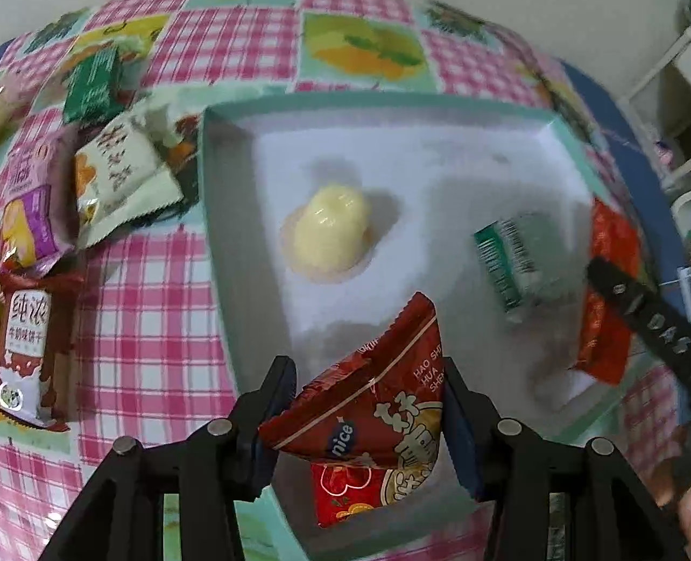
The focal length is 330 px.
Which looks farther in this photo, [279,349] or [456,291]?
[456,291]

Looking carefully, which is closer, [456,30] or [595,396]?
[595,396]

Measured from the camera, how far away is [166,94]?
18.3 cm

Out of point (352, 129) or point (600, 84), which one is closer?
point (352, 129)

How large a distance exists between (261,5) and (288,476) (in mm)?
376

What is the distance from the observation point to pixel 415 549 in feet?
0.42

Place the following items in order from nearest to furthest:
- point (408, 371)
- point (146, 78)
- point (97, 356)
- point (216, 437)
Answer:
point (216, 437), point (408, 371), point (97, 356), point (146, 78)

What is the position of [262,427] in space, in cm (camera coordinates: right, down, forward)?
(-2.1, 3.7, 7.5)

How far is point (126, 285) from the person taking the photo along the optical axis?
0.475ft

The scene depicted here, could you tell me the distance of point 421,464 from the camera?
0.09 metres

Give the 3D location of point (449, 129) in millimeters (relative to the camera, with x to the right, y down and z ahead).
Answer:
(76, -113, 220)

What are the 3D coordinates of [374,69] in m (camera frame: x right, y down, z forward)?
(0.021, -0.169, 0.226)

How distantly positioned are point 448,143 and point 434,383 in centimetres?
18.3

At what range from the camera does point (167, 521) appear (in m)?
0.11

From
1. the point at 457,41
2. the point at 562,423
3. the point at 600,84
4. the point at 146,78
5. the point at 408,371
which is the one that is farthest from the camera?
the point at 600,84

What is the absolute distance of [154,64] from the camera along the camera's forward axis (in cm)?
18.8

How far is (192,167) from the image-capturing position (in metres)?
0.17

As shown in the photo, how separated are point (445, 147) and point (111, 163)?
216 millimetres

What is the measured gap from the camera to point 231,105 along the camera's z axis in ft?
0.52

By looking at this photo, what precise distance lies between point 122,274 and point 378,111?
0.18 meters

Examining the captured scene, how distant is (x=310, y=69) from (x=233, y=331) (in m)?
0.20

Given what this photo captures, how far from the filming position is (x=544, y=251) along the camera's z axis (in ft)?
0.55

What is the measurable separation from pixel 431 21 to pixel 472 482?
1.336ft
